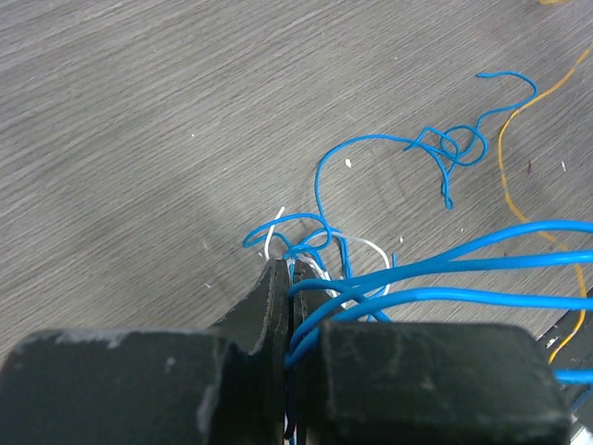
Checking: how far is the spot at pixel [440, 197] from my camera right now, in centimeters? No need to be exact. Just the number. 25
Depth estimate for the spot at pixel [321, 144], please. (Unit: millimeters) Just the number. 227
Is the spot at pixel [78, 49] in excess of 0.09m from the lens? yes
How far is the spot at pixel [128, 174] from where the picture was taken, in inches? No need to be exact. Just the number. 8
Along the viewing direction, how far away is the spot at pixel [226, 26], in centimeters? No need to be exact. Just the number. 21
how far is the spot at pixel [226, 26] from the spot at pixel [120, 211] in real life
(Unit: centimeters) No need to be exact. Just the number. 12
